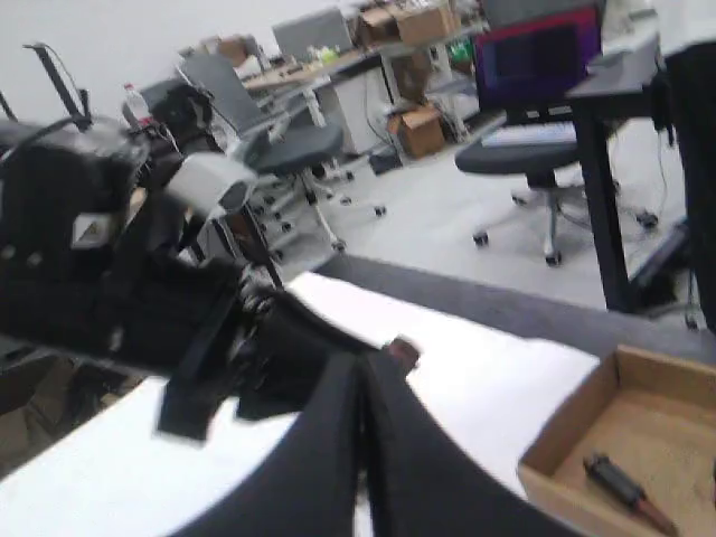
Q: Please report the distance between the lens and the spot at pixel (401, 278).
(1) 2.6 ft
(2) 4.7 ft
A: 1
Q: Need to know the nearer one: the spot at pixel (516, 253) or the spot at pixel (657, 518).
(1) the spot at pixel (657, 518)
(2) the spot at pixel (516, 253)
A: 1
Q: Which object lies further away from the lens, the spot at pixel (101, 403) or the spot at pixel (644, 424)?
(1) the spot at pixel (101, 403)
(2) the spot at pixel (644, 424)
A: 1
